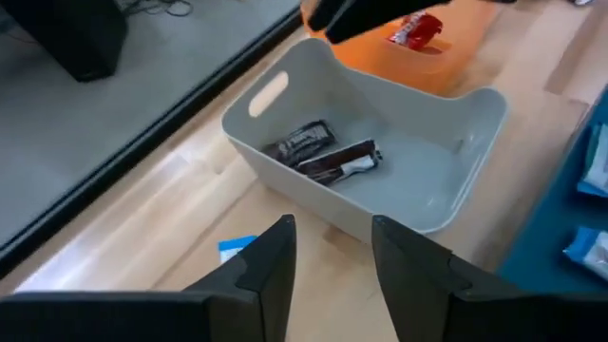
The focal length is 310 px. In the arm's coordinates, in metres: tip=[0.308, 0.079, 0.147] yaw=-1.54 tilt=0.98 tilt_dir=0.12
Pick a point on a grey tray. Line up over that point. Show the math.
Grey tray: pixel (432, 205)
Spot straight below the gripper: (345, 315)
Error right in the image ≈ 0.082 m
Error up in the image ≈ 0.085 m
Image right, in the arm's axes = (cos(yaw), sin(yaw)) = (cos(-1.54), sin(-1.54)) = (0.031, -1.000)
Image up, in the arm's axes = (-sin(yaw), cos(yaw)) = (1.000, 0.031)
Move = error right × image right + error up × image up = 0.082 × (0.031, -1.000) + 0.085 × (1.000, 0.031) = (0.088, -0.079) m
New position = tip + move = (0.308, 0.079) + (0.088, -0.079) = (0.396, 0.000) m
Distance to move = √(0.088² + (-0.079)²) = 0.118 m
Lined up before the move (within 0.02 m)? 0.118 ≥ 0.02, so no
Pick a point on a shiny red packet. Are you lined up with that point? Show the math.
Shiny red packet: pixel (416, 30)
Spot straight below the gripper: (345, 315)
Error right in the image ≈ 0.102 m
Error up in the image ≈ 0.286 m
Image right, in the arm's axes = (cos(yaw), sin(yaw)) = (cos(-1.54), sin(-1.54)) = (0.031, -1.000)
Image up, in the arm's axes = (-sin(yaw), cos(yaw)) = (1.000, 0.031)
Move = error right × image right + error up × image up = 0.102 × (0.031, -1.000) + 0.286 × (1.000, 0.031) = (0.289, -0.093) m
New position = tip + move = (0.308, 0.079) + (0.289, -0.093) = (0.597, -0.014) m
Distance to move = √(0.289² + (-0.093)²) = 0.304 m
Lined up (within 0.02 m)? 0.304 ≥ 0.02, so no
